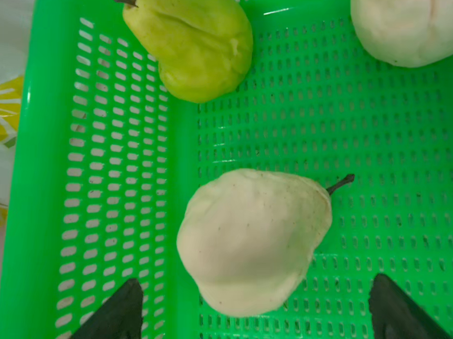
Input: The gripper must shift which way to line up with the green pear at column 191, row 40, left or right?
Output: Left.
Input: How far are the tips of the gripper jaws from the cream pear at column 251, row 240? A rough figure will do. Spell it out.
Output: One inch.
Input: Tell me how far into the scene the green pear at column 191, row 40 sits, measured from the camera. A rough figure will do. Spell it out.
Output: Six inches.
